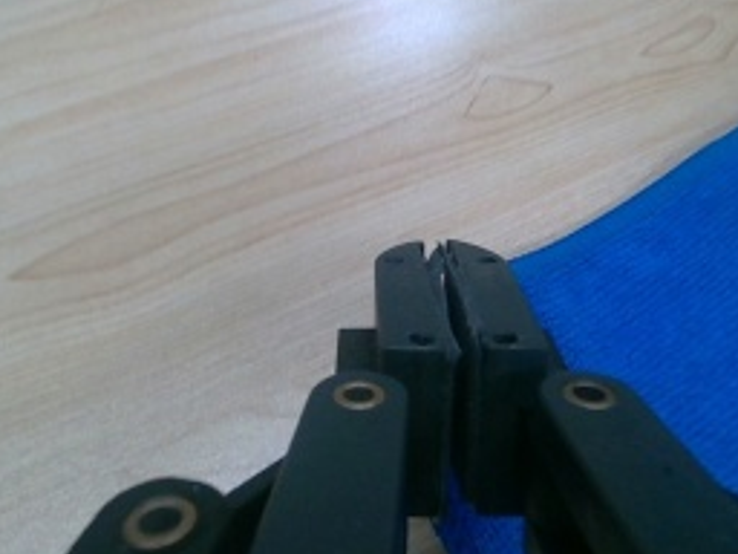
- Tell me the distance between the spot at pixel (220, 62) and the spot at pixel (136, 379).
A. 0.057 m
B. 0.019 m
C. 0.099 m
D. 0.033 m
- C
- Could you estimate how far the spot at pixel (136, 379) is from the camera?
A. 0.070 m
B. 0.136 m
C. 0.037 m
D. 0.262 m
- B
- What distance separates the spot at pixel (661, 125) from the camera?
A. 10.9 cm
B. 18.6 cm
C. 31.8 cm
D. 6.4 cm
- B
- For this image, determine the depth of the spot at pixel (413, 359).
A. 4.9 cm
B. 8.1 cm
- B
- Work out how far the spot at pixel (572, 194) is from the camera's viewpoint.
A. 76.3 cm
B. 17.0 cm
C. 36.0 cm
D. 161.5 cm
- B
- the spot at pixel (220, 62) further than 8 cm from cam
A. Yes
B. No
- A
